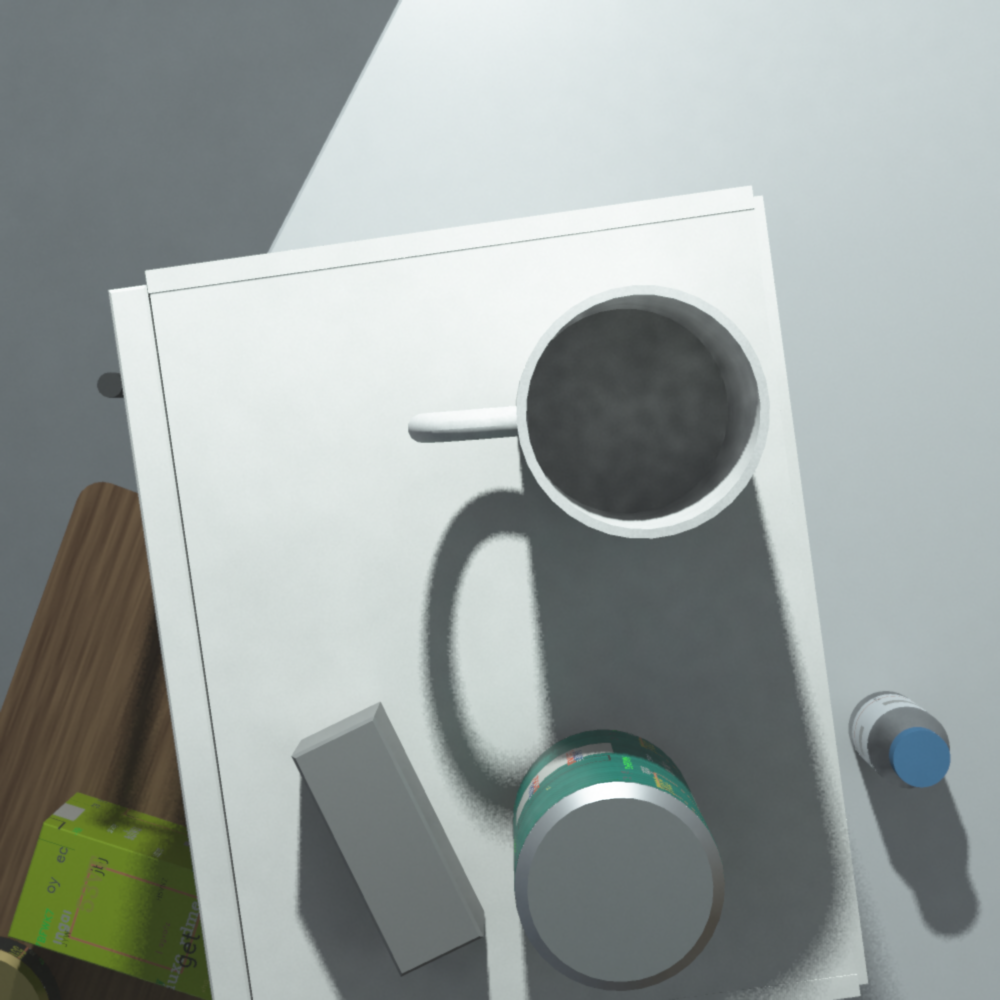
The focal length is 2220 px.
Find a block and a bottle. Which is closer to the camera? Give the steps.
Block: at (390, 839), depth: about 77.2 cm
Bottle: at (900, 740), depth: about 116.0 cm
Compare the depths: 77.2 < 116.0
Answer: block
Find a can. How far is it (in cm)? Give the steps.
Location: (613, 862)
Endpoints: (516, 906), (702, 817)
Apparent size = sqrt((702 - 516)^2 + (906 - 817)^2) = 206 px
True size: about 6.5 cm
Distance = focal length * true size / apparent size = 2220 * 6.5 / 206 = 70.0 cm
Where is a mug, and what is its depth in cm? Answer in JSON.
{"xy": [632, 412], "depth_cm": 80.2}
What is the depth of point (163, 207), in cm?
187.4
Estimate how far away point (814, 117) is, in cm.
125.7
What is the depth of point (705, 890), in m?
0.690
